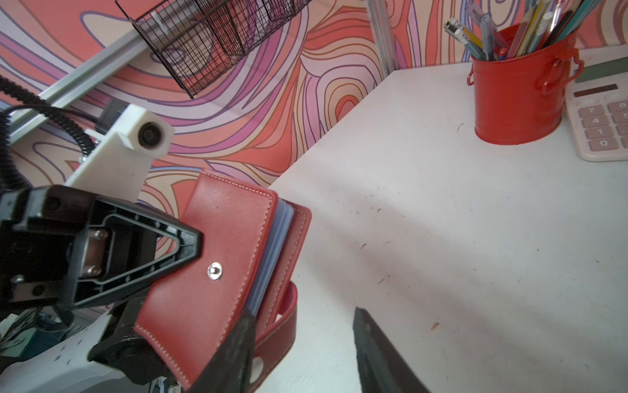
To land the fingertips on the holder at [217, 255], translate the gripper 2 inches left, 0 inches up and 2 inches forward.
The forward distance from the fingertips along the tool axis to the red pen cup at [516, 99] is 9 inches.
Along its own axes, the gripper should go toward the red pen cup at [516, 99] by 11 inches right and 3 inches up.
